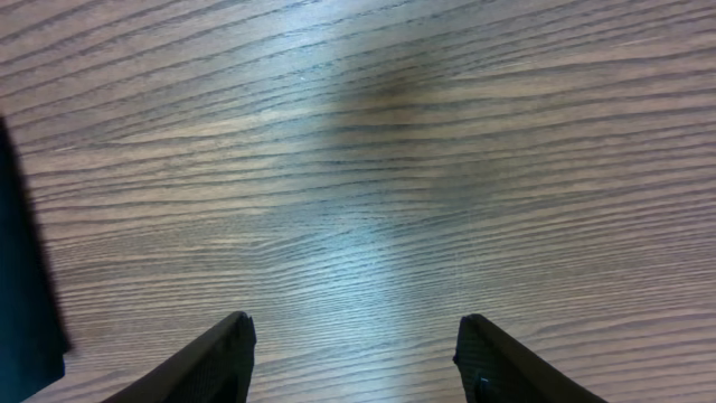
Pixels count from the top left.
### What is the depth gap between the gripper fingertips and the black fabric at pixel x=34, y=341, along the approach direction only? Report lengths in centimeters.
Roughly 10.0 centimeters

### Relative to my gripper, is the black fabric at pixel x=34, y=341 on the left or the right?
Left

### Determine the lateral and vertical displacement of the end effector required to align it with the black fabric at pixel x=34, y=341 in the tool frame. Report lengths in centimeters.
Left 20.8 centimeters, down 10.9 centimeters

